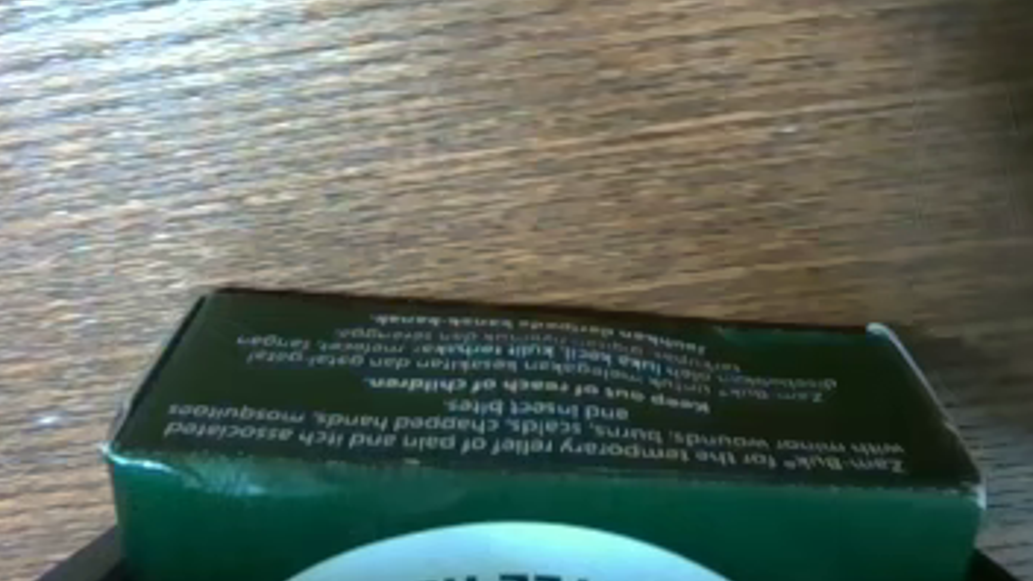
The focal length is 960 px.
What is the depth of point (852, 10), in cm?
8.0
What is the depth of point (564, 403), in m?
0.078
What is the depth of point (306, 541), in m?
0.070
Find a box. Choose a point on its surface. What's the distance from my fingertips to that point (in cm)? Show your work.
Where the fingertips would meet: pixel (528, 533), depth ≈ 9.5 cm
Box: pixel (488, 512), depth ≈ 7.0 cm
Ahead = object depth − fingertip depth = 7.0 − 9.5 = -2.5 cm
Right of the fingertips ≈ -0.3 cm
Down from the fingertips ≈ -1.1 cm
Total distance = √(ahead² + right² + down²) = √((-2.5)² + (-0.3)² + (-1.1)²) = 2.7 cm
